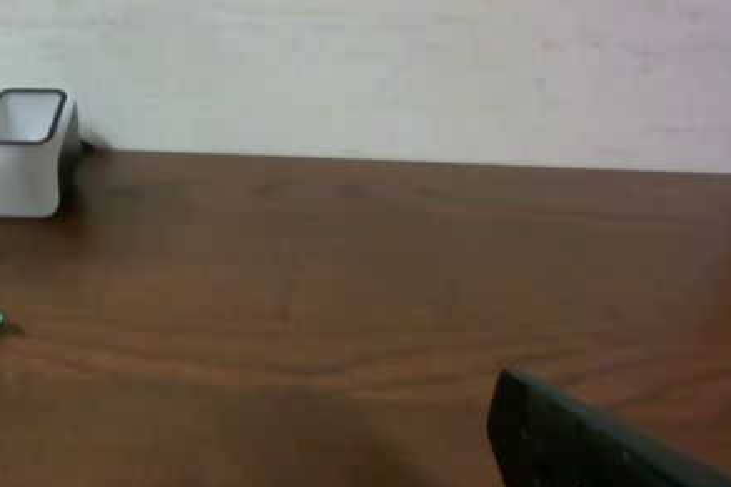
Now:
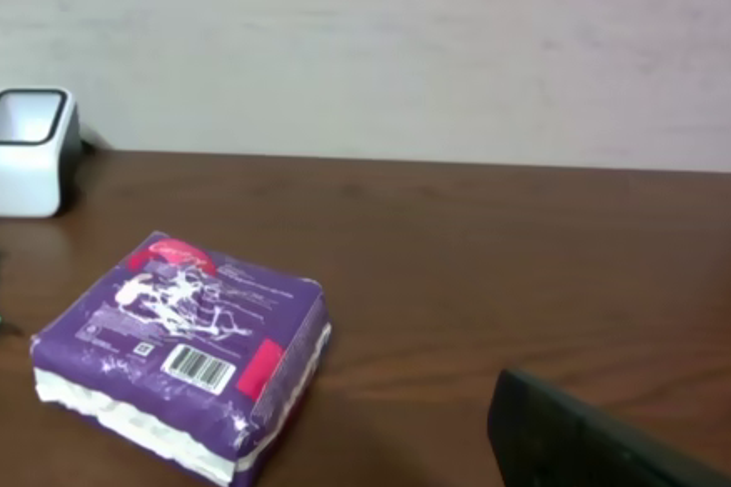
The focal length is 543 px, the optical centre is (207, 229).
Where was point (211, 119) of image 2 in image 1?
[210, 119]
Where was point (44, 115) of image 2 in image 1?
[44, 115]
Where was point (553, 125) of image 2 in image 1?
[552, 126]
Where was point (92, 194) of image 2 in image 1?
[93, 194]
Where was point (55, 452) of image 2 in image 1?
[55, 451]
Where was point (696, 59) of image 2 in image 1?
[695, 60]
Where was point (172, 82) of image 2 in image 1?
[172, 82]
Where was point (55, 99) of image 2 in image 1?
[55, 98]
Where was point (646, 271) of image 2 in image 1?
[645, 271]
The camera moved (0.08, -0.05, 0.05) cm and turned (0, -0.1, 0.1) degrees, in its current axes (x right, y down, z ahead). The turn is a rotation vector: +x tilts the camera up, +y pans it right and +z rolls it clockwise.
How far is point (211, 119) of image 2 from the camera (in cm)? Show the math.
Same point in image 1: (210, 119)
Lens distortion: small
With the camera's turn undone = (210, 119) rotated by (0, 0.1, -0.1) degrees = (211, 119)
Parallax in x = 211 - 211 = 0 px, too small to triangulate
Depth ~ 59.5 cm
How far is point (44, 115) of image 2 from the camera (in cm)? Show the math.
Same point in image 1: (44, 115)
Lens distortion: small
With the camera's turn undone = (44, 115) rotated by (0, 0.1, -0.1) degrees = (45, 115)
Parallax in x = 45 - 44 = 1 px, too small to triangulate
Depth ~ 50.3 cm
